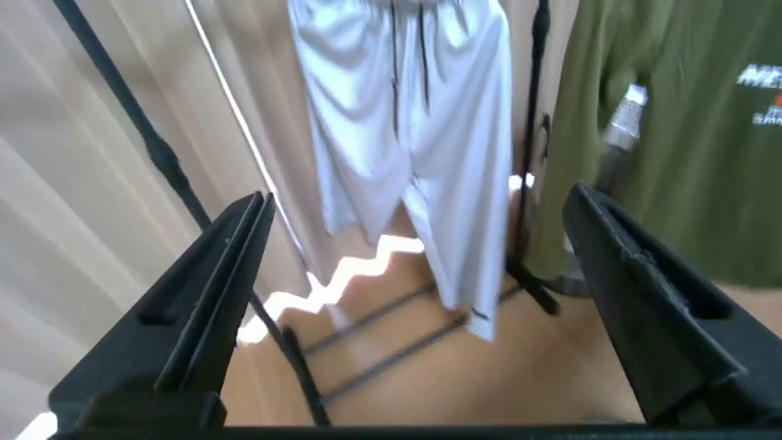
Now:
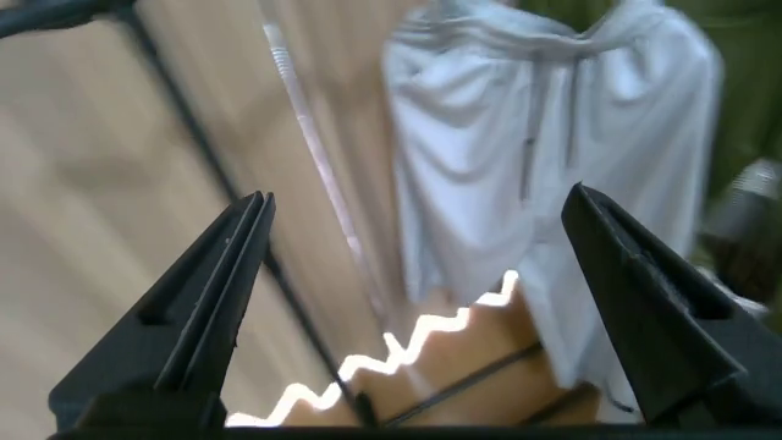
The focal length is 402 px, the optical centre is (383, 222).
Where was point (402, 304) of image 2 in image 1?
[321, 244]
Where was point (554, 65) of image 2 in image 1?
[407, 15]
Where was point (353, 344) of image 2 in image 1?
[277, 281]
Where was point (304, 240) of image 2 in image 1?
[223, 178]
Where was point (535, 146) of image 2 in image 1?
[400, 86]
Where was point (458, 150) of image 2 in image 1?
[351, 91]
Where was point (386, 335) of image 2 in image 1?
[309, 273]
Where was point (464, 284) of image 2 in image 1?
[367, 215]
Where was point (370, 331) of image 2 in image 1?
[293, 270]
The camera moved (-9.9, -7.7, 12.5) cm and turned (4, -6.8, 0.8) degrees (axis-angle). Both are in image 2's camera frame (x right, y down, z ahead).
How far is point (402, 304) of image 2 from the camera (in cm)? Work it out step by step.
Match in image 1: (321, 244)
Lens distortion: small
With the camera's turn undone = (321, 244) rotated by (-4, 6.8, -0.8) degrees = (369, 272)
Parallax in x = 369 − 402 = -33 px
Pixels from centre = 369 − 383 = -14 px
Depth = (focal length × move right − pixels from centre × move ahead) / parallax = (402 × (-9.9) − (-14) × 12.5) / (-33) = (-3979.8 − (-175)) / (-33) = -3804.8 / (-33) = 115.3 cm
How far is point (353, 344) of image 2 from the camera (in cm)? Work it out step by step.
Match in image 1: (277, 281)
Lens distortion: small
With the camera's turn undone = (277, 281) rotated by (-4, 6.8, -0.8) degrees = (327, 309)
Parallax in y = 309 − 344 = -35 px
Pixels from centre = 309 − 222 = 87 px
Depth = (focal length × move down − pixels from centre × move ahead) / parallax = (402 × (-7.7) − 87 × 12.5) / (-35) = (-3095.4 − 1087.5) / (-35) = -4182.9 / (-35) = 119.5 cm
